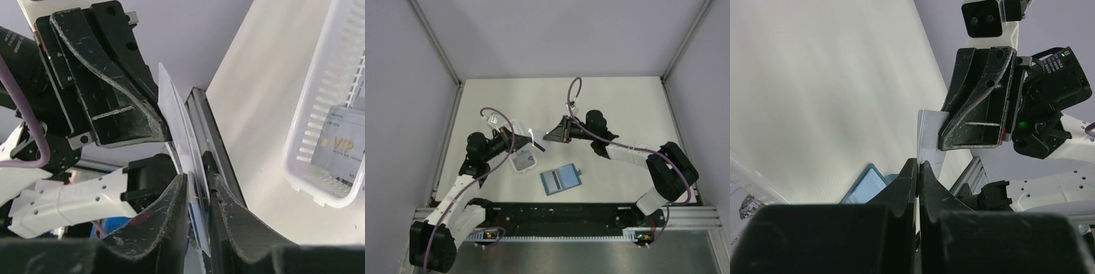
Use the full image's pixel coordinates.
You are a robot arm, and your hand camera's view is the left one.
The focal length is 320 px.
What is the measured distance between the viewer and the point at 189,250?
0.578 meters

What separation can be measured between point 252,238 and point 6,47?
282mm

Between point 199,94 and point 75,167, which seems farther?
point 75,167

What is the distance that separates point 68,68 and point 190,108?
518mm

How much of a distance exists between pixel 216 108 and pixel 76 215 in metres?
0.313

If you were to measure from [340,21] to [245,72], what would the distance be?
0.760 ft

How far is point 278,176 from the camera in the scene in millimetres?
398

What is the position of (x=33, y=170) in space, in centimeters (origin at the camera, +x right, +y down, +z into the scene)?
(-17.8, 4.0, 38.8)

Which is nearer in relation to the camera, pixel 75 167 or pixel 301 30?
pixel 301 30

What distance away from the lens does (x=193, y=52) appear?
2.305ft

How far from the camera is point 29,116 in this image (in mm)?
300

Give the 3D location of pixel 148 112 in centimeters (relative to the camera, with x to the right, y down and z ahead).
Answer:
(-1.9, -1.4, 18.5)

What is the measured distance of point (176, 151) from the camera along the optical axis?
185 mm

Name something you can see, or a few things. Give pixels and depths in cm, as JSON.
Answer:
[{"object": "white lattice-walled plastic basket", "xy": [323, 79], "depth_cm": 32.6}, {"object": "silver-grey VIP credit cards", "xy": [351, 147], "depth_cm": 29.6}, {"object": "off-white table", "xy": [270, 103], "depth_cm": 45.0}]

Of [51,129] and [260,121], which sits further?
[260,121]

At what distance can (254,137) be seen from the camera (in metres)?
0.471

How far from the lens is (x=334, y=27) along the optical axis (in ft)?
1.026

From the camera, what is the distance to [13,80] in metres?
0.279
